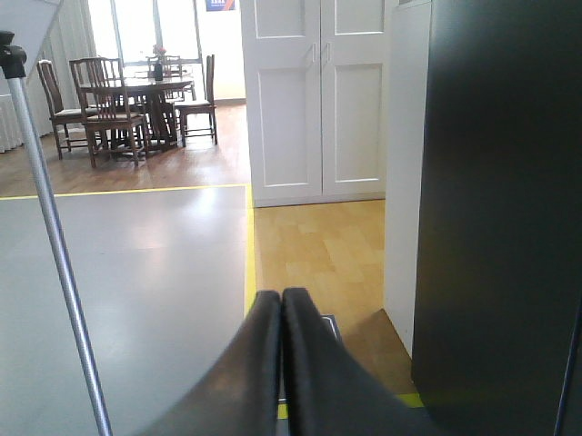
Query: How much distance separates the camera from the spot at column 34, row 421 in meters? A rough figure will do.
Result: The depth of the spot at column 34, row 421 is 1.4 meters.
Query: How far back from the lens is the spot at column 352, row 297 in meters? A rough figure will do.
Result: Looking through the camera, the spot at column 352, row 297 is about 1.9 meters away.
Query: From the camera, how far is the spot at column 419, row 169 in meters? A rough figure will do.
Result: Measured from the camera, the spot at column 419, row 169 is 1.3 meters away.
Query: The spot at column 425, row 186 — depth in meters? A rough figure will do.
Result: In camera coordinates, the spot at column 425, row 186 has a depth of 1.2 meters.
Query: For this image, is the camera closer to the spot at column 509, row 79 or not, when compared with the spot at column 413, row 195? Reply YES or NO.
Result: YES.
